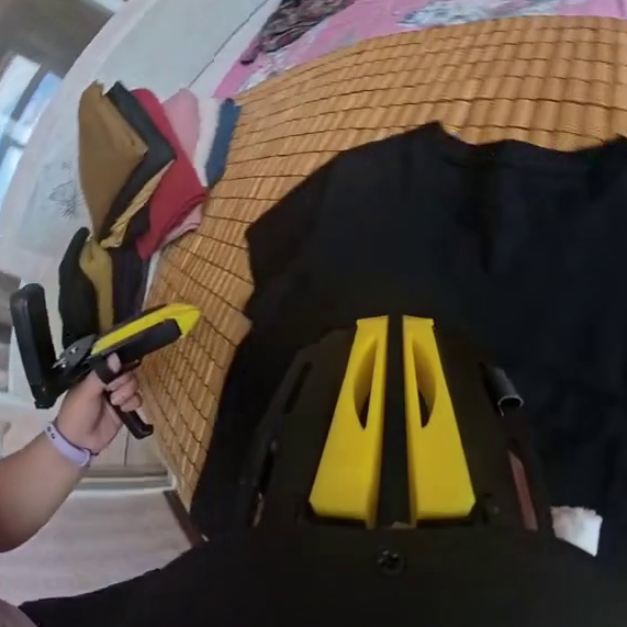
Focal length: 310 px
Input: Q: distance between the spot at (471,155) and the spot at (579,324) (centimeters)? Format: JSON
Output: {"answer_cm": 17.9}
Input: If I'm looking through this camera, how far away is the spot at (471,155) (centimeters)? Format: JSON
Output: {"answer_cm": 23.2}
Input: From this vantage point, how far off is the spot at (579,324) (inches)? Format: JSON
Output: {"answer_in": 5.7}
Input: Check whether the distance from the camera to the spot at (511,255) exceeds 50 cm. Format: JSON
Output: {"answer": false}
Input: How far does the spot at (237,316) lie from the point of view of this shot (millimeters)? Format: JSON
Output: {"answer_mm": 409}
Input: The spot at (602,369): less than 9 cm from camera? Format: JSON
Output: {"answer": false}
